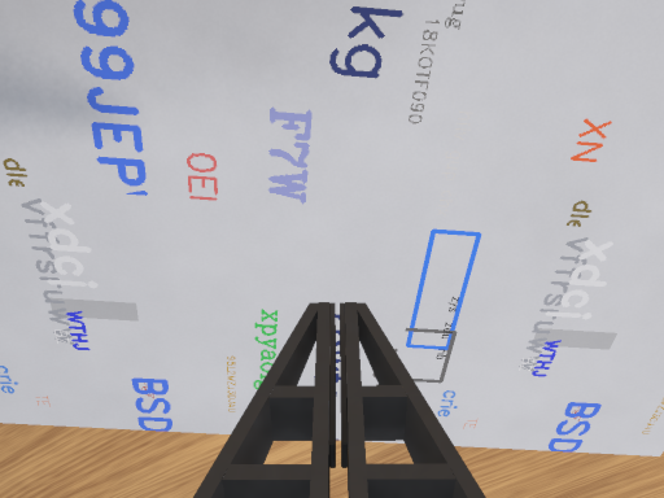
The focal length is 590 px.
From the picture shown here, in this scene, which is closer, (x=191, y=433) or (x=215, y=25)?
(x=215, y=25)

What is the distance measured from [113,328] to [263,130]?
97 mm

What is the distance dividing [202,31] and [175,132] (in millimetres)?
30

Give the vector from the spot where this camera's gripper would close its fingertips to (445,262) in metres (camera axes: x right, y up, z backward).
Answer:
(0.037, 0.008, -0.087)

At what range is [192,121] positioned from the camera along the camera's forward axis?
0.547 feet

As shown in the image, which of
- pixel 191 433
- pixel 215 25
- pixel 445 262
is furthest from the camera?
pixel 191 433

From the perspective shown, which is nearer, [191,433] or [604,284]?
[604,284]

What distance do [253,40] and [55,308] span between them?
4.70 inches

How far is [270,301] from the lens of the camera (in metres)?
0.205

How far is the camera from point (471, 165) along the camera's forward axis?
175 millimetres

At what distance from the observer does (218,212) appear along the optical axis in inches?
7.24

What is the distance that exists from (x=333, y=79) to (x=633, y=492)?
0.785 ft

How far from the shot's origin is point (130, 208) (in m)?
0.183

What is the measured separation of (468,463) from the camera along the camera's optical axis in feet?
0.852

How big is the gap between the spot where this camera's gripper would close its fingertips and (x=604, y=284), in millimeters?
131

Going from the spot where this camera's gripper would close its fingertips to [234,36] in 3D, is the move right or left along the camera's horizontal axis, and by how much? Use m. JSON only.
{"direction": "left", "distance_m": 0.027}

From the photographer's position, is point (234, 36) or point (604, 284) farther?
point (604, 284)

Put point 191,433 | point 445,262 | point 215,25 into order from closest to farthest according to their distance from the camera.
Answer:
point 215,25 → point 445,262 → point 191,433

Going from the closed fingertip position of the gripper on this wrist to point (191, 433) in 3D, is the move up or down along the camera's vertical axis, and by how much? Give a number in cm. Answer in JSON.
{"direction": "down", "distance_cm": 6.5}

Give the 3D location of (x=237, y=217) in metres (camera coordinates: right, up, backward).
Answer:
(-0.030, 0.010, -0.185)

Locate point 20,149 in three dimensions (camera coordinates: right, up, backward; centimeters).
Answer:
(-9.1, 2.9, -17.1)

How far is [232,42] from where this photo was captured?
0.505 feet

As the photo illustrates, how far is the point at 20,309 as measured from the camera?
0.678 ft

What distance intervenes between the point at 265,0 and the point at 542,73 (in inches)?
2.99

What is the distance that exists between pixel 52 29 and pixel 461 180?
12.0cm

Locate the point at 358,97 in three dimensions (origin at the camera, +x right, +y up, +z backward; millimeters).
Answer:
(7, 42, -163)

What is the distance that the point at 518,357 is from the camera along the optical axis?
22.1 centimetres
